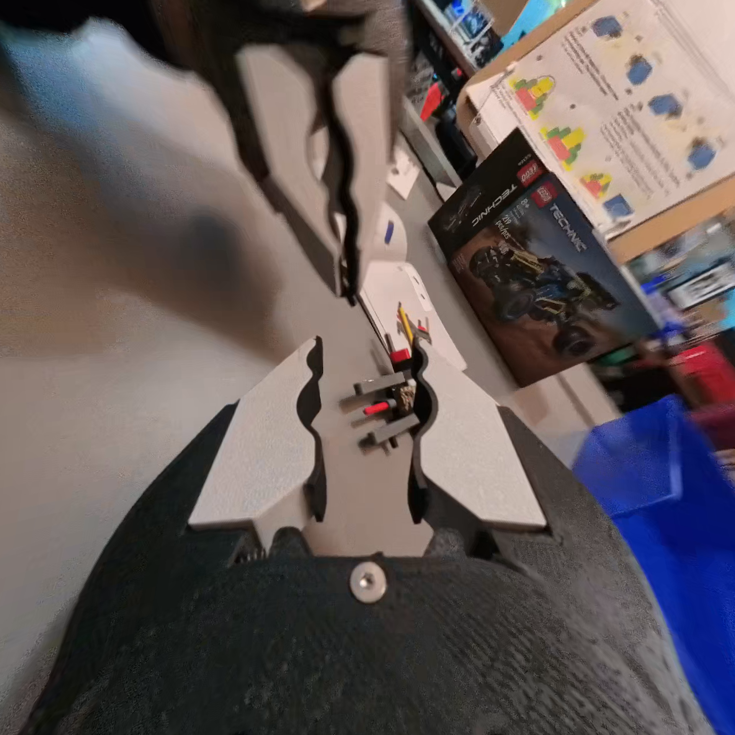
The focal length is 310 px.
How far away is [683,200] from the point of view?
0.371 meters

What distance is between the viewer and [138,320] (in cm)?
15.3

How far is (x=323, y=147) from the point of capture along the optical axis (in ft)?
1.023

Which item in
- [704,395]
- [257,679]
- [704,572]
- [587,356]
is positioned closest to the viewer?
[257,679]

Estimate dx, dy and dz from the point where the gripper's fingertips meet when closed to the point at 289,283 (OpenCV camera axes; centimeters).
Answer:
(-5.7, -4.7, 7.3)

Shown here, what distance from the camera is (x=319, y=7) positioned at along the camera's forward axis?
120 millimetres

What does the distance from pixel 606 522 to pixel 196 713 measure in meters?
0.074

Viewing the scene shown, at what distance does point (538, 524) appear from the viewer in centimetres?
6.2

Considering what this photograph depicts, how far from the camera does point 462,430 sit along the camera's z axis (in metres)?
0.083

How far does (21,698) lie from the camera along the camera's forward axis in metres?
0.090

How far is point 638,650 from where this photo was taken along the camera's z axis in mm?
46

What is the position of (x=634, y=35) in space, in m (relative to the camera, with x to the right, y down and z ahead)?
(0.335, -0.417, 0.387)

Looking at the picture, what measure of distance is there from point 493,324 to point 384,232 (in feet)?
0.590

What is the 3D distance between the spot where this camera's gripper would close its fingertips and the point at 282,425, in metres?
0.078

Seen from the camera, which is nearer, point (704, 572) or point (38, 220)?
point (38, 220)

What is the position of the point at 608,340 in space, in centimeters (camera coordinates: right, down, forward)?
(24.3, -2.7, 31.2)

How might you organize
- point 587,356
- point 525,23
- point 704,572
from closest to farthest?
1. point 587,356
2. point 704,572
3. point 525,23

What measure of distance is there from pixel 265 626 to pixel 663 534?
60.1 centimetres

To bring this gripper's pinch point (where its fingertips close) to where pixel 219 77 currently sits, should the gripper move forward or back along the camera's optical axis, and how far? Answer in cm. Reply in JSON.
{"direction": "back", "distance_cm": 3.6}

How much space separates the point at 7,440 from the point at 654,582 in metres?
0.568

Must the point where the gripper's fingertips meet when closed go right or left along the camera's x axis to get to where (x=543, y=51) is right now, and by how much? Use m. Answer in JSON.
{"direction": "right", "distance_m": 0.239}

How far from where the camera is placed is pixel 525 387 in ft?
1.283

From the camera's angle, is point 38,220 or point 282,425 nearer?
point 282,425

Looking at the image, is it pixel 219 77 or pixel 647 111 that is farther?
pixel 647 111

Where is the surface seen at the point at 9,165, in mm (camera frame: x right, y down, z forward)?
(-172, -97, 148)

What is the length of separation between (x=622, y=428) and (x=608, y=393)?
140.8cm

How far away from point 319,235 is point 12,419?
0.459 ft
